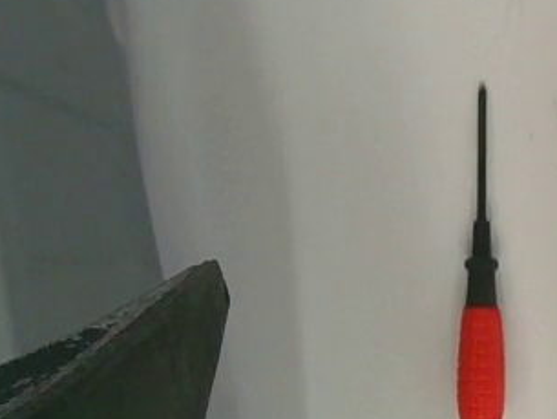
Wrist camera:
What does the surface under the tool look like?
Smooth, plain and white
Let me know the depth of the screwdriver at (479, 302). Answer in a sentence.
The distance from the camera to the screwdriver at (479, 302) is 362mm.
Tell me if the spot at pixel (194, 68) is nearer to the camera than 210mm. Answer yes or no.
no
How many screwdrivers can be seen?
One
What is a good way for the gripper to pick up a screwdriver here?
Close the jaws across the sides of its red handle and keep clear of the tip.
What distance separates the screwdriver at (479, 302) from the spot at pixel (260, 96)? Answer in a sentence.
The Euclidean distance from the screwdriver at (479, 302) to the spot at pixel (260, 96) measures 153mm.
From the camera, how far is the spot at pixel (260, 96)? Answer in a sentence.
Looking through the camera, the spot at pixel (260, 96) is about 413mm away.
